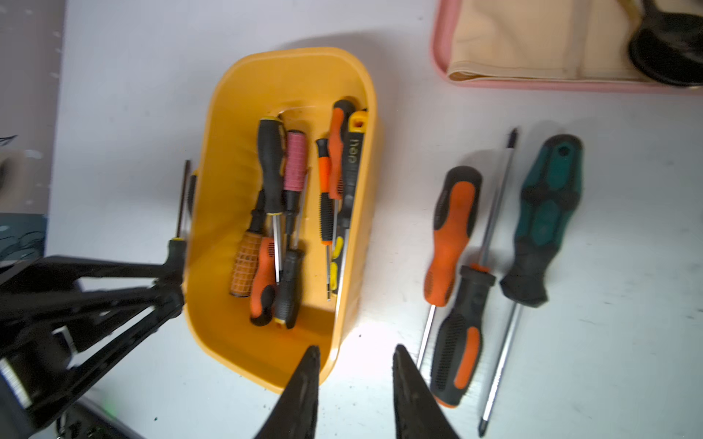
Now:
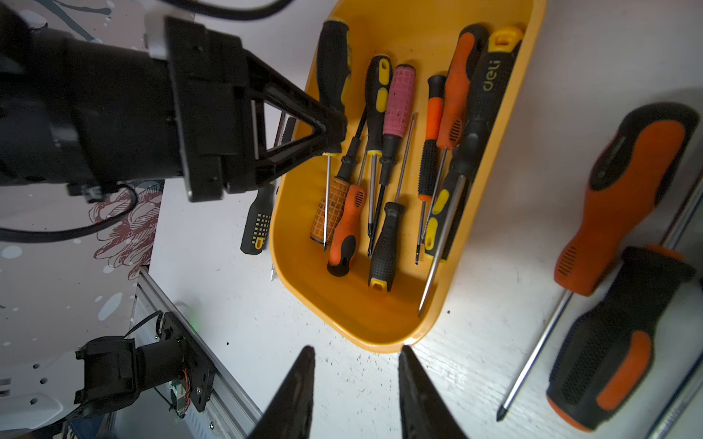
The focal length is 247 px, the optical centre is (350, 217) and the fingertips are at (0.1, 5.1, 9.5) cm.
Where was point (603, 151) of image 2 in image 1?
[437, 200]
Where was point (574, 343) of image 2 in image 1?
[439, 345]
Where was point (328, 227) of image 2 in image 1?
[246, 280]
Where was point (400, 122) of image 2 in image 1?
[295, 180]
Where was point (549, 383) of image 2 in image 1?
[430, 378]
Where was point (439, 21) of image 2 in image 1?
[315, 93]
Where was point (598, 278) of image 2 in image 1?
[448, 292]
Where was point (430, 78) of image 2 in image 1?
[317, 140]
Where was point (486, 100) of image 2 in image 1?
[352, 170]
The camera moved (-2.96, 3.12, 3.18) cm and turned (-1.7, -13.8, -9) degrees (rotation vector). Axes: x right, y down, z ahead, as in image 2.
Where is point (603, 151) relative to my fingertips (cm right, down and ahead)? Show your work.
Same point in image 1: (437, 200)
Lens distortion: small
Without the rotation = (437, 200) rotated by (1.7, 13.8, 9) degrees = (514, 211)
Shift in x = 514 - 603 = -89 px
Pixels from centre = 514 - 350 = 164 px
Depth = (focal length × move right - pixels from centre × move ahead) / shift = (247 × (-2.96) - 164 × 3.18) / (-89) = (-731.12 - 521.52) / (-89) = -1252.64 / (-89) = 14.1 cm
Right of the camera ≈ 14.5 cm
Down from the camera ≈ -3.5 cm
From the fingertips = (right, down, depth) - fingertips = (14.5, -3.5, 14.1) - (0.1, 5.1, 9.5) = (14.4, -8.6, 4.6) cm
Between the fingers? no
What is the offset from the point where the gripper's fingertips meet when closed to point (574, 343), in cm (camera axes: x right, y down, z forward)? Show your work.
Same point in image 1: (439, 345)
Lens distortion: small
Without the rotation = (439, 345) rotated by (1.7, 13.8, 9) degrees = (487, 368)
Shift in x = 487 - 574 = -87 px
Pixels from centre = 487 - 350 = 137 px
Depth = (focal length × move right - pixels from centre × move ahead) / shift = (247 × (-2.96) - 137 × 3.18) / (-87) = (-731.12 - 435.66) / (-87) = -1166.78 / (-87) = 13.4 cm
Right of the camera ≈ 12.2 cm
Down from the camera ≈ 6.4 cm
From the fingertips = (right, down, depth) - fingertips = (12.2, 6.4, 13.4) - (0.1, 5.1, 9.5) = (12.1, 1.3, 3.9) cm
Between the fingers? no
